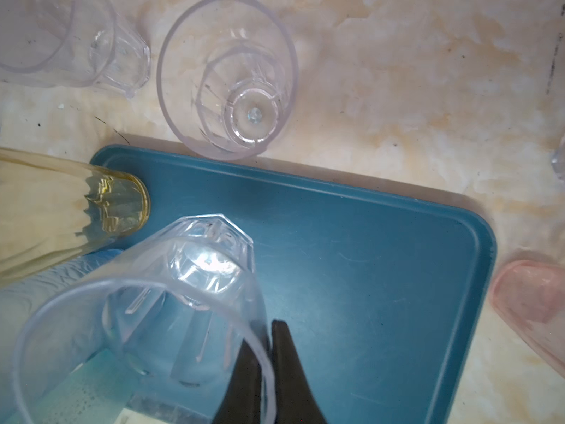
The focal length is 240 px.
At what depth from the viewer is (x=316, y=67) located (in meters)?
0.214

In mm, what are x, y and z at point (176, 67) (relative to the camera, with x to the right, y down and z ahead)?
(-103, -131, 221)

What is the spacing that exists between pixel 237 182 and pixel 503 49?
0.243m

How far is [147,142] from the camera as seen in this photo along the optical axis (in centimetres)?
23.1

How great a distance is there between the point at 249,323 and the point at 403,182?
194mm

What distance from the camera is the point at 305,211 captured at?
226mm

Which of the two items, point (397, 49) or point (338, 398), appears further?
point (338, 398)

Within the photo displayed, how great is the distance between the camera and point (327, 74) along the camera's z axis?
0.704ft

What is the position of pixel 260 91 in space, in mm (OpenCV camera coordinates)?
(-21, -105, 219)

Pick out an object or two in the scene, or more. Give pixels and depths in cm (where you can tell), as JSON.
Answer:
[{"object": "amber glass", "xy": [33, 220]}, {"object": "clear faceted glass", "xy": [180, 294]}, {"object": "tray", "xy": [364, 276], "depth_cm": 23.0}]

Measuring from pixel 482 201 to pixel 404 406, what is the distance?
0.194 m

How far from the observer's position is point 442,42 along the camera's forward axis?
207 millimetres

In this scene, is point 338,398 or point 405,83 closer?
point 405,83

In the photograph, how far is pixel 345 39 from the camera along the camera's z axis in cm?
21.0

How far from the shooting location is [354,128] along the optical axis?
0.219 meters

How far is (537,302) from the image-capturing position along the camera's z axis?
18.2cm

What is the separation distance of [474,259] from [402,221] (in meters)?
0.068
